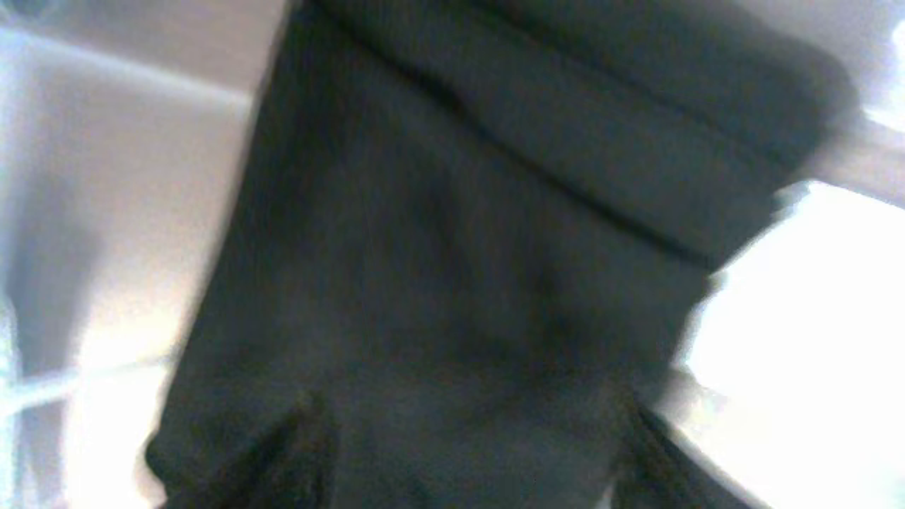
Q: in the gripper's frame, how should the end effector translate to align with the black garment near 523,156?
Answer: Shift it 2.5 cm right and 3.7 cm up.
How far is it, along the gripper's heading, from the fingertips to the black garment near 523,156?
Answer: The black garment near 523,156: 8.2 cm.
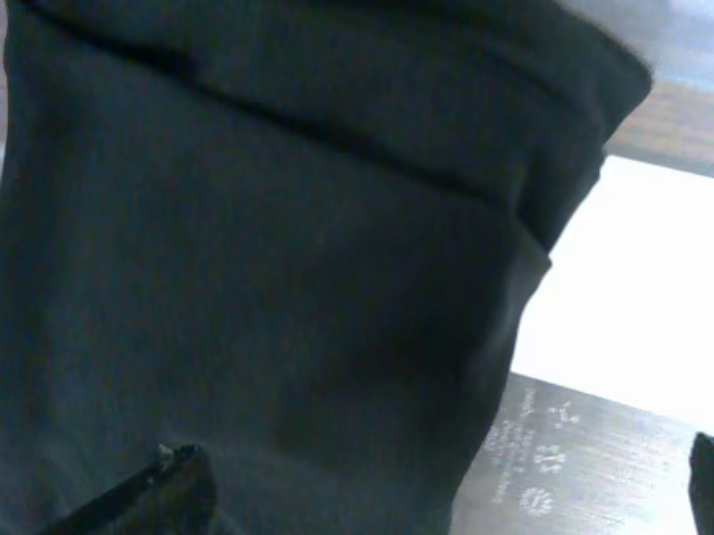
Q: in the gripper's frame, how should the end effector translate to align with the black garment near 300,174?
Answer: Shift it 3.8 cm left and 3.7 cm up.
How far is it, along the gripper's heading, from the fingertips to the black garment near 300,174?
Answer: The black garment near 300,174: 8.1 cm.
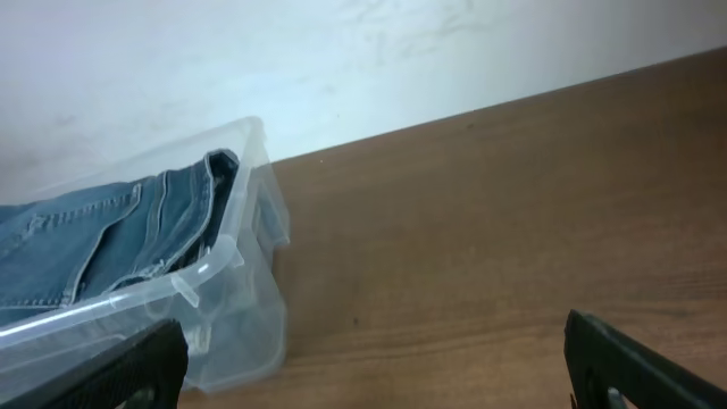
How far is it, along the gripper's heading, from the fingertips to the container near 218,295?
Answer: The container near 218,295: 14.1 cm.
